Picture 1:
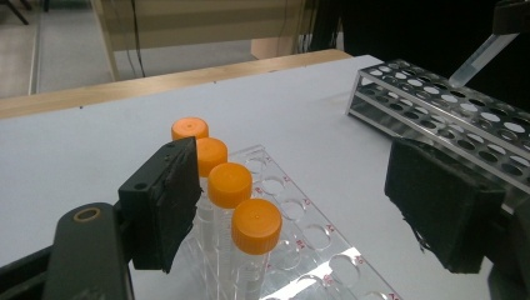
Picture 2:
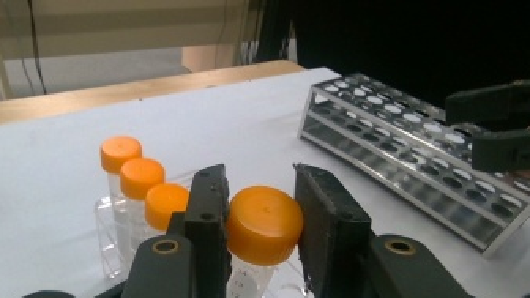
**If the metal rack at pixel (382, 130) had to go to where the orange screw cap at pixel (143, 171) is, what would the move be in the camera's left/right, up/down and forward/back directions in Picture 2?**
21.1 centimetres left, 5.7 centimetres down, 21.6 centimetres back

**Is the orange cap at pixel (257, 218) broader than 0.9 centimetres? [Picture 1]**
yes

